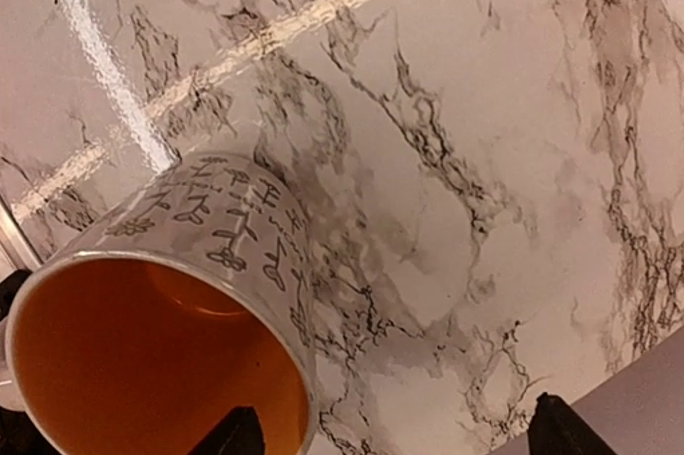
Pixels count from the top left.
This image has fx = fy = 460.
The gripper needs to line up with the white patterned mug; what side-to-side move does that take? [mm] Left by 101 mm.
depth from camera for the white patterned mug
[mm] 127 mm.
